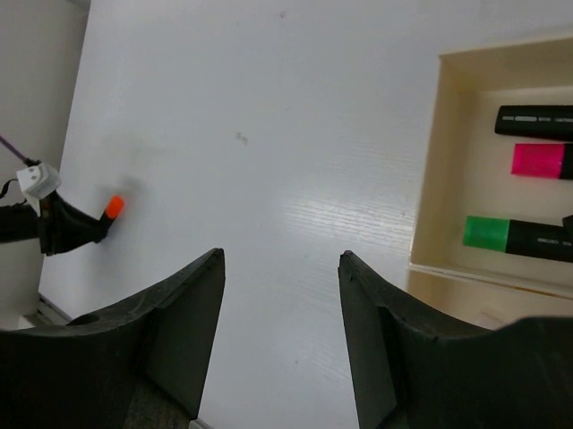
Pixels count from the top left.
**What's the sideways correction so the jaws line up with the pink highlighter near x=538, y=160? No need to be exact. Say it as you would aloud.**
right: nineteen centimetres

